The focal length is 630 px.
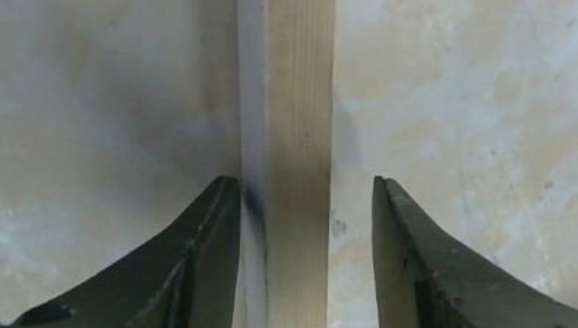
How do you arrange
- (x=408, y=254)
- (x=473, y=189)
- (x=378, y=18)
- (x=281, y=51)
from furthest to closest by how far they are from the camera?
1. (x=473, y=189)
2. (x=378, y=18)
3. (x=281, y=51)
4. (x=408, y=254)

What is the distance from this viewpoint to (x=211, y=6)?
0.135 meters

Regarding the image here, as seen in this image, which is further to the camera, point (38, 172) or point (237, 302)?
point (237, 302)

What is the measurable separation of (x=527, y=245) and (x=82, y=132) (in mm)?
136

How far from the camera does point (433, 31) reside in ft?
0.504

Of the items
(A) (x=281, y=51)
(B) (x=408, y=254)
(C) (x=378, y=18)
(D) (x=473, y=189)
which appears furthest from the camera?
(D) (x=473, y=189)

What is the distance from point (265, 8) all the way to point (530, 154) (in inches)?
3.90

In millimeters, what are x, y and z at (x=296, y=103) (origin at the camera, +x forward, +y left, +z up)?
(132, -2, 13)

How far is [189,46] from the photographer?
0.137 m

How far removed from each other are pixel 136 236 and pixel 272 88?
2.08 inches

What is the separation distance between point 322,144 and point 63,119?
56 mm

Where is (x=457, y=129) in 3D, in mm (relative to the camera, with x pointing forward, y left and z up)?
(169, -45, 9)

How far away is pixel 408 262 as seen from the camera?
0.307 ft

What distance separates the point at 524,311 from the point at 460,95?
0.101m

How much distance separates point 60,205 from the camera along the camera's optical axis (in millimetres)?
145

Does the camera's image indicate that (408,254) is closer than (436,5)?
Yes

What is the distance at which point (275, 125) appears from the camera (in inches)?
5.20

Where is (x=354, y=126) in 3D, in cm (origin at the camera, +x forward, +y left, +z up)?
(15.9, -1.7, 1.0)

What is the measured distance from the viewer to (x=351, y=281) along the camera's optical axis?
181 millimetres

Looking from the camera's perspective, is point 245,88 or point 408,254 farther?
point 245,88

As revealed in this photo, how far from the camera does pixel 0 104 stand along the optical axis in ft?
0.430

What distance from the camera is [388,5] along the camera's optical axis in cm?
14.7
